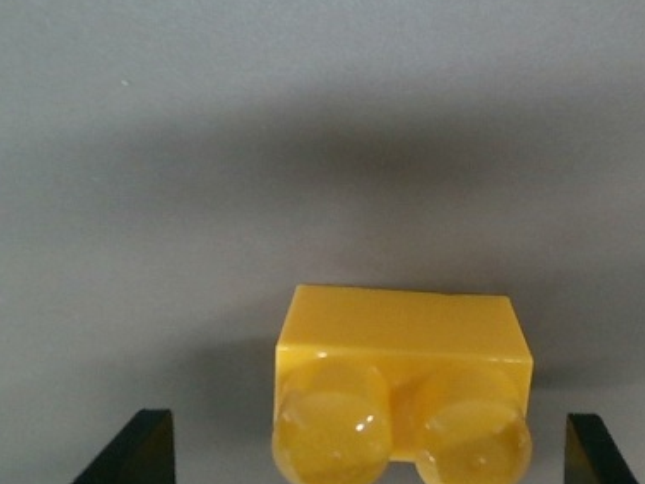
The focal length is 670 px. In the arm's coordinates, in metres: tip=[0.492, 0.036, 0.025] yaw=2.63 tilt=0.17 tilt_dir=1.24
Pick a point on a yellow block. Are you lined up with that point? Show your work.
Yellow block: at (401, 389)
Spot straight below the gripper: (372, 427)
Error right in the image ~ 0.008 m
Error up in the image ~ 0.010 m
Image right, in the arm's axes = (cos(yaw), sin(yaw)) = (cos(2.63), sin(2.63)) = (-0.872, 0.490)
Image up, in the arm's axes = (-sin(yaw), cos(yaw)) = (-0.490, -0.872)
Move = error right * image right + error up * image up = 0.008 * (-0.872, 0.490) + 0.010 * (-0.490, -0.872) = (-0.012, -0.005) m
New position = tip + move = (0.492, 0.036) + (-0.012, -0.005) = (0.480, 0.031) m
Distance to move = sqrt((-0.012)**2 + (-0.005)**2) = 0.013 m
Lined up (within 0.02 m)? 0.013 < 0.02, so yes
